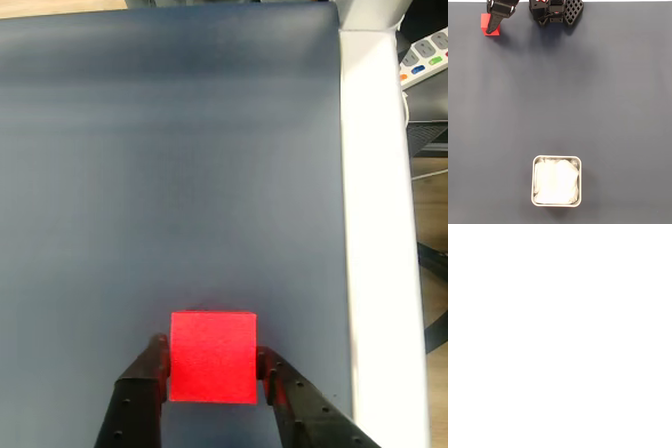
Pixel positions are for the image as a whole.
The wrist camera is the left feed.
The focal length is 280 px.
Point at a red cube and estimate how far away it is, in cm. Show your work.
Location: (213, 356)
Edges: (213, 311), (213, 402)
Apparent size = 402 − 311 = 91 px
True size ≈ 3.9 cm
Depth = focal length × true size / apparent size = 280 × 3.9 / 91 = 12.0 cm
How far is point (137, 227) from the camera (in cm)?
18.0
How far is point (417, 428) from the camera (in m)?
0.15
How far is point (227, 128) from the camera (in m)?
0.18
